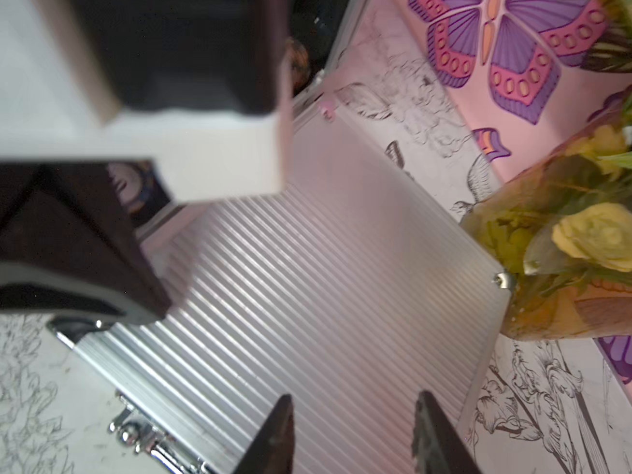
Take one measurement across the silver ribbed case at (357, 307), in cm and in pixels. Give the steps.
True size ≈ 20.8 cm
Opposite edges: (211, 466), (445, 212)
Apparent size = √((445 − 211)² + (466 − 212)²) = 345 px
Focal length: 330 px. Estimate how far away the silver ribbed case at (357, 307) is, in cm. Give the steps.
Distance = focal length × true size ÷ apparent size = 330 × 20.8 ÷ 345 = 19.9 cm
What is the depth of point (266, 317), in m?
0.178
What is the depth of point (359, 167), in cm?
24.2
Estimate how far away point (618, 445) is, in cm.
33.1
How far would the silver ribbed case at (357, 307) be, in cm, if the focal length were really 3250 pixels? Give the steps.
Distance = focal length × true size ÷ apparent size = 3250 × 20.8 ÷ 345 = 195.9 cm
